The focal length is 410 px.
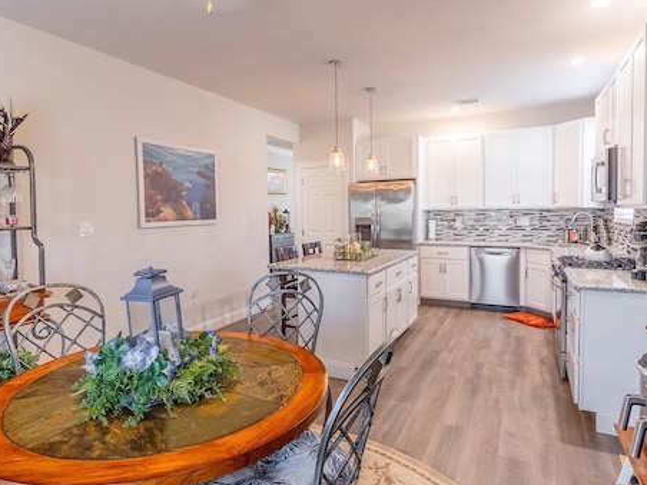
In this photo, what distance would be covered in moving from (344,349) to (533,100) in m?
3.96

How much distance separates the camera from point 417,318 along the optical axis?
488 centimetres

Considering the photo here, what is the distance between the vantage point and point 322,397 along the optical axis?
1.35 m

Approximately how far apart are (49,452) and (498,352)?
12.0 ft

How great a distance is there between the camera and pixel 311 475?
133 cm

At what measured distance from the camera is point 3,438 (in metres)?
1.09

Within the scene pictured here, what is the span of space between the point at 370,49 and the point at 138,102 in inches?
83.6

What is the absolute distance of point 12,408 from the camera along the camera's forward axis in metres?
1.26

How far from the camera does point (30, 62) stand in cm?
285

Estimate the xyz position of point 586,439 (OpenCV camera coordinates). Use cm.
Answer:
(150, 113, 241)

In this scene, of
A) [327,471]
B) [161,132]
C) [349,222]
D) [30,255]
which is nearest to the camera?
[327,471]

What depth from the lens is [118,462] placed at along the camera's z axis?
0.99 meters

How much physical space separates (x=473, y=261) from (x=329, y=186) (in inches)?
89.3

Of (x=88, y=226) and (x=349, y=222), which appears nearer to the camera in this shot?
(x=88, y=226)

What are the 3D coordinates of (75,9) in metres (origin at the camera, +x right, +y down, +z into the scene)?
(-1.61, -1.51, 2.57)

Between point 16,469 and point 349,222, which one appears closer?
point 16,469

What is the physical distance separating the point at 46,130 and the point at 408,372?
3347 millimetres

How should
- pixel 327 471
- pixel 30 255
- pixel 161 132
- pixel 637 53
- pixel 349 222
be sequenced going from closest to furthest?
pixel 327 471 → pixel 637 53 → pixel 30 255 → pixel 161 132 → pixel 349 222

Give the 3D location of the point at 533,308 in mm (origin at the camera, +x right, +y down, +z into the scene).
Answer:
(2567, 802, 5116)

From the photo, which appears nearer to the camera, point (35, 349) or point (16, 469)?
point (16, 469)

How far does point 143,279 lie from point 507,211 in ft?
18.0

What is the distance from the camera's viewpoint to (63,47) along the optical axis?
3043 millimetres

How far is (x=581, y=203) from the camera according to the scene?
190 inches
